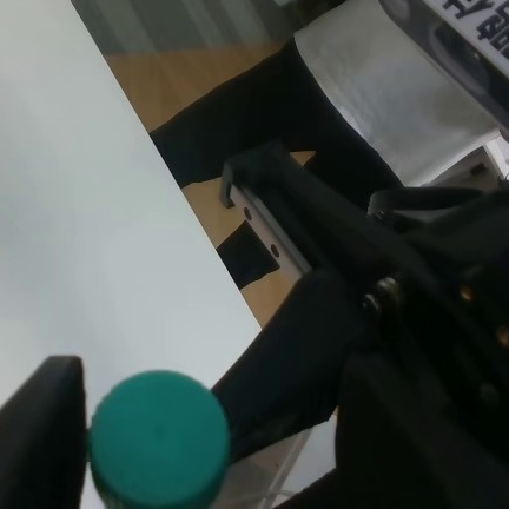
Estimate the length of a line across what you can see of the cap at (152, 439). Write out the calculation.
True span ≈ 2.0 cm
Edges: (87, 439), (229, 439)
Apparent span = 229 − 87 = 142 px
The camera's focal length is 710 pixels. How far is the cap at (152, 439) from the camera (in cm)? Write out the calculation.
Distance = focal length × true span ÷ apparent span = 710 × 2.0 ÷ 142 = 10.0 cm
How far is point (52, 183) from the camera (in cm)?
53.4
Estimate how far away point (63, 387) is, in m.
0.11
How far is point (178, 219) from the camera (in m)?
0.67
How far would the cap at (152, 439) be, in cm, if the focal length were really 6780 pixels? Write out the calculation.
Distance = focal length × true span ÷ apparent span = 6780 × 2.0 ÷ 142 = 95.5 cm
